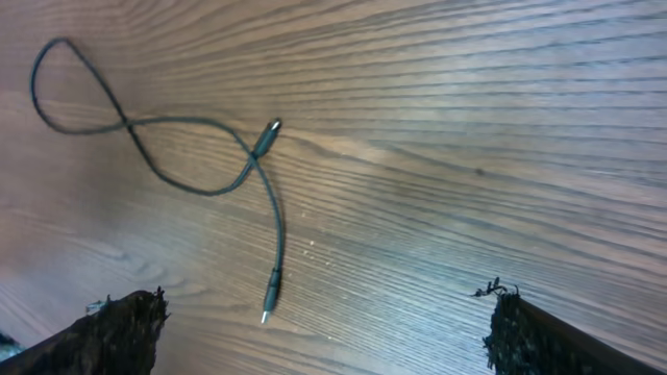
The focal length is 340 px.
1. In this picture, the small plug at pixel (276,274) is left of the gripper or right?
From what I can see, left.
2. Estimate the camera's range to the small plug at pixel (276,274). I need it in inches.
I'd say 10.9 in.
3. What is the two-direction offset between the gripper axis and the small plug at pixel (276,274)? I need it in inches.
Move the gripper 1.8 in to the left and 4.4 in down.
